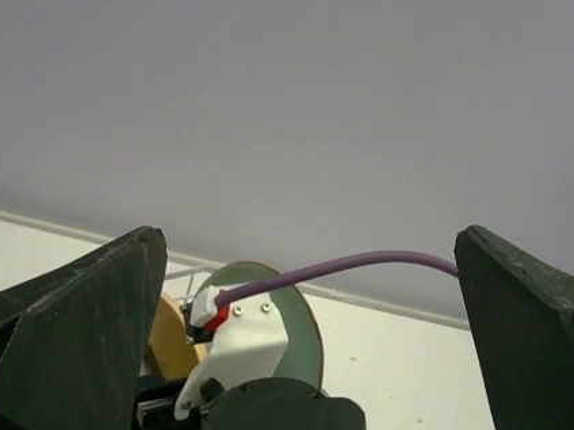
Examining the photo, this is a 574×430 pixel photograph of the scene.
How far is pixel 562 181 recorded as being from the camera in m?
0.866

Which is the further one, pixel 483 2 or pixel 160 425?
pixel 483 2

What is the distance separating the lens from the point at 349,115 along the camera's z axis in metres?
0.768

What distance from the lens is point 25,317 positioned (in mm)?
89

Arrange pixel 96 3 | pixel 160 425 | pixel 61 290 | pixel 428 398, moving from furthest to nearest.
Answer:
pixel 428 398, pixel 96 3, pixel 160 425, pixel 61 290

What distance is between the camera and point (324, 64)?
0.722 metres

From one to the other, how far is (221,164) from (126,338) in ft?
2.221

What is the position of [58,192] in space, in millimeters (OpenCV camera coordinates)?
(-330, -34, 797)

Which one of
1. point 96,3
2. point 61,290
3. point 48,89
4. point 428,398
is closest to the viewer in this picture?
point 61,290

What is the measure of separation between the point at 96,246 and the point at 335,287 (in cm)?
39.8

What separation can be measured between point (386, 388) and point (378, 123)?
389 mm

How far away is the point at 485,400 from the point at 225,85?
0.629 metres

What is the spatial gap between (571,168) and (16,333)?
93.3cm

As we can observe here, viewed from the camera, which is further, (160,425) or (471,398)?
(471,398)

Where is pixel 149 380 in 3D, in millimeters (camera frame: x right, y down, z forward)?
(-80, 97, 326)

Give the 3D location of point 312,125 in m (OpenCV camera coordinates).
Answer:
(0.038, -0.133, 0.771)

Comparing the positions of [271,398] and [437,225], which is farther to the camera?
[437,225]

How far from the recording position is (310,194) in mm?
836

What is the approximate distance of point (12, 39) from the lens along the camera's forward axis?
0.675 meters

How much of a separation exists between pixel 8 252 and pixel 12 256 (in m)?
0.011

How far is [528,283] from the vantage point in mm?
97

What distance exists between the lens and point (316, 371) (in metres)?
0.517

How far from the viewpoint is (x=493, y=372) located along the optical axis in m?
0.119
